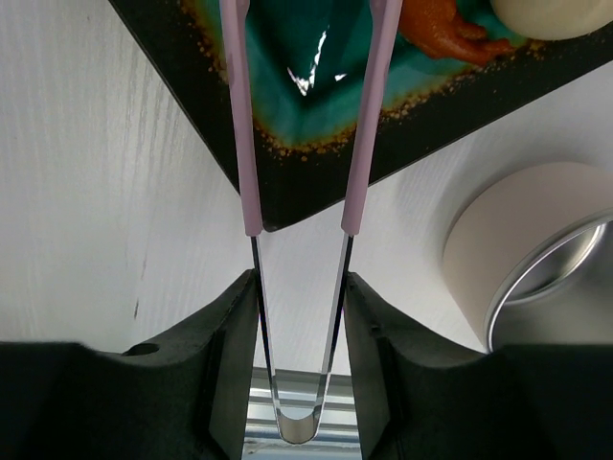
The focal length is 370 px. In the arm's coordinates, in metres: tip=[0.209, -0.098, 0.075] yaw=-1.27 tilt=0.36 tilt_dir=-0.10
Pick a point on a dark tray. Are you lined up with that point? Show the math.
Dark tray: at (307, 47)
Spot straight below the gripper: (292, 231)
Offset right in the image ≈ 0.009 m
Offset up in the image ≈ 0.080 m
Image right, in the arm's axes = (cos(yaw), sin(yaw)) = (cos(-1.27), sin(-1.27)) = (0.296, -0.955)
Image up, in the arm's axes = (-sin(yaw), cos(yaw)) = (0.955, 0.296)
Move = offset right × image right + offset up × image up = 0.009 × (0.296, -0.955) + 0.080 × (0.955, 0.296) = (0.079, 0.015) m
Goal = tip + move = (0.209, -0.098) + (0.079, 0.015) = (0.288, -0.083) m
Length of the move = √(0.079² + 0.015²) = 0.080 m
Lined up (within 0.02 m)? 0.080 ≥ 0.02, so no
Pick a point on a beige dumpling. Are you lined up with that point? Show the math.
Beige dumpling: at (541, 19)
Spot straight below the gripper: (292, 231)
Offset right in the image ≈ 0.094 m
Offset up in the image ≈ 0.092 m
Image right, in the arm's axes = (cos(yaw), sin(yaw)) = (cos(-1.27), sin(-1.27)) = (0.296, -0.955)
Image up, in the arm's axes = (-sin(yaw), cos(yaw)) = (0.955, 0.296)
Move = offset right × image right + offset up × image up = 0.094 × (0.296, -0.955) + 0.092 × (0.955, 0.296) = (0.116, -0.063) m
Goal = tip + move = (0.209, -0.098) + (0.116, -0.063) = (0.325, -0.161) m
Length of the move = √(0.116² + (-0.063)²) = 0.132 m
Lined up (within 0.02 m)? 0.132 ≥ 0.02, so no
